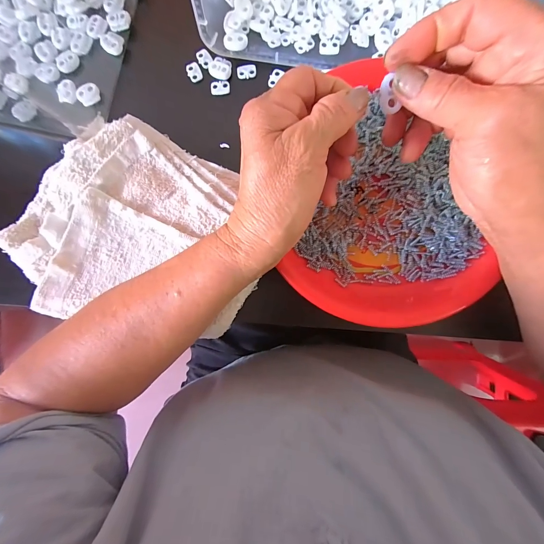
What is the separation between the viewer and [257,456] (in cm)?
18.1

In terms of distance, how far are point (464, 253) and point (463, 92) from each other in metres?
0.146

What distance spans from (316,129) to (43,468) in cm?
25.1

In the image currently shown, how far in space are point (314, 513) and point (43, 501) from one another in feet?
0.493

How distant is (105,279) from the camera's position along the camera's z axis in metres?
0.249

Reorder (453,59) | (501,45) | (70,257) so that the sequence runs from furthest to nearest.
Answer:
(70,257), (453,59), (501,45)

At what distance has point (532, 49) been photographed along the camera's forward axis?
126 millimetres

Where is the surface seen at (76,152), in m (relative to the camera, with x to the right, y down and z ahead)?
(-0.176, -0.108, 0.249)

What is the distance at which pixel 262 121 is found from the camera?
15.4 centimetres

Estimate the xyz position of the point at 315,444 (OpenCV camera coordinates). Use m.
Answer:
(0.030, 0.120, 0.193)

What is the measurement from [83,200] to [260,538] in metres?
0.279

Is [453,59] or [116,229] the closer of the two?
[453,59]

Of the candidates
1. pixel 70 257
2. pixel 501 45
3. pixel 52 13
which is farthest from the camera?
pixel 52 13

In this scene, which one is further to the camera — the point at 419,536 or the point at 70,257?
the point at 70,257

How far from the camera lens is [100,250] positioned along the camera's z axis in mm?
249

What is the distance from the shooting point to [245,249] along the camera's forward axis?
176 mm

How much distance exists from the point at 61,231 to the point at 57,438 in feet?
0.544

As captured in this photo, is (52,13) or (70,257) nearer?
(70,257)

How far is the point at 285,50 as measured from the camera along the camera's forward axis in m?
0.263

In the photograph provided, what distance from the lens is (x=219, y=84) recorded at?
0.272 metres

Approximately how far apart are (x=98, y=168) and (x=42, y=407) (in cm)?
19.8

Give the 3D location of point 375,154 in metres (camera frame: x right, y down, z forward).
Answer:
(0.096, -0.109, 0.255)

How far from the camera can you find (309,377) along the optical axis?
0.867 ft
